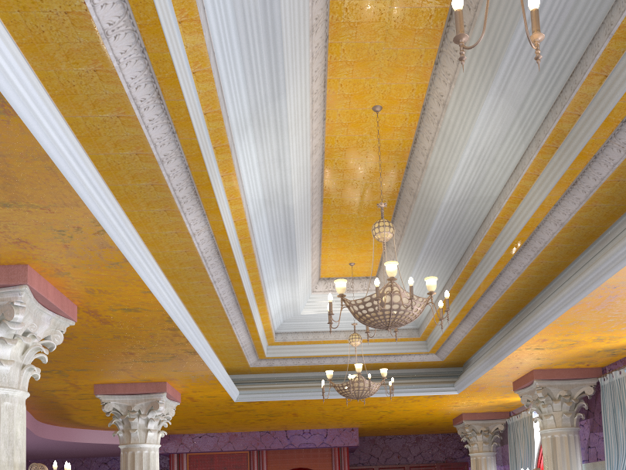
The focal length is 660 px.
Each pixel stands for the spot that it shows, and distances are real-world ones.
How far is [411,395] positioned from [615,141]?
7.36m

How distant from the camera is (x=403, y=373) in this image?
1207 centimetres

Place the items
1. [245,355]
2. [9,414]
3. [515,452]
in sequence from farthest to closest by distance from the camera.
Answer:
1. [515,452]
2. [245,355]
3. [9,414]

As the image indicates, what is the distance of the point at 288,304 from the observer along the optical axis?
10307 mm

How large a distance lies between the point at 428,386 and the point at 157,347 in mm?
5598

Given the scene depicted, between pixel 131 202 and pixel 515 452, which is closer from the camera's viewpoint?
pixel 131 202

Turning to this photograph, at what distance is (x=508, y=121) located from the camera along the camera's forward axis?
585cm

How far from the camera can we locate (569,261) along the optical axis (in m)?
7.08

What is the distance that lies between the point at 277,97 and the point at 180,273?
2.35 metres

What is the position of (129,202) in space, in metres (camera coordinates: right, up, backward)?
(-1.45, 0.23, -5.56)

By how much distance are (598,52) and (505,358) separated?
5126 mm

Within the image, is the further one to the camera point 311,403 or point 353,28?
point 311,403

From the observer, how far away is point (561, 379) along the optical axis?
9.72m

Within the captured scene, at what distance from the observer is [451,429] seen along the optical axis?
56.0 ft

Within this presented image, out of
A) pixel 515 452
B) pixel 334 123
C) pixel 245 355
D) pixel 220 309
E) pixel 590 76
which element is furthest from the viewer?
pixel 515 452

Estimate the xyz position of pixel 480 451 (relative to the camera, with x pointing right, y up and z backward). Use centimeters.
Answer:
(372, -468, -1395)

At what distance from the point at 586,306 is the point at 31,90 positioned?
537 cm

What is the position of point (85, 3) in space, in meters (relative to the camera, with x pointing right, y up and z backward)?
(-1.09, 1.06, -3.65)

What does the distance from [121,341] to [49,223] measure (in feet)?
10.1

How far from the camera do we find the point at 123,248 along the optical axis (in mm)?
5002

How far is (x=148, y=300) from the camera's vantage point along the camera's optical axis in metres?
6.06

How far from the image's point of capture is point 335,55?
591 centimetres

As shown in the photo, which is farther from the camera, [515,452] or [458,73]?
[515,452]
